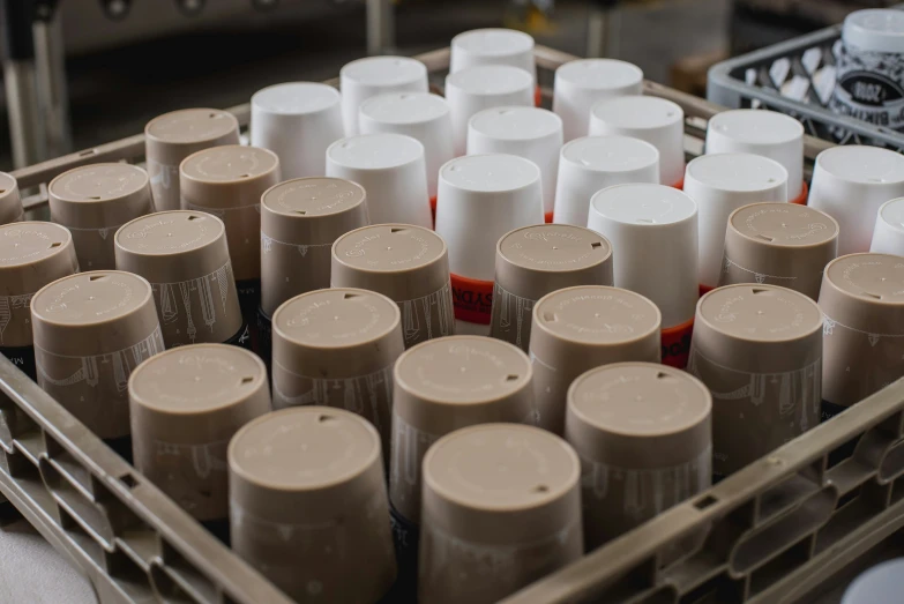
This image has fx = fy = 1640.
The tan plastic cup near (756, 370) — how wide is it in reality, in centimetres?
~8.5 centimetres

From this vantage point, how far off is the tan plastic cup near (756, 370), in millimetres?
~781 millimetres

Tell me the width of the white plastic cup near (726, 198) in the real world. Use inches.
~3.2 inches

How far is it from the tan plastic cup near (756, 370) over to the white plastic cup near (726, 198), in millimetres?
~178 millimetres

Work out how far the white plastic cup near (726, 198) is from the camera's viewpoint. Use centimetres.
~93.4 centimetres

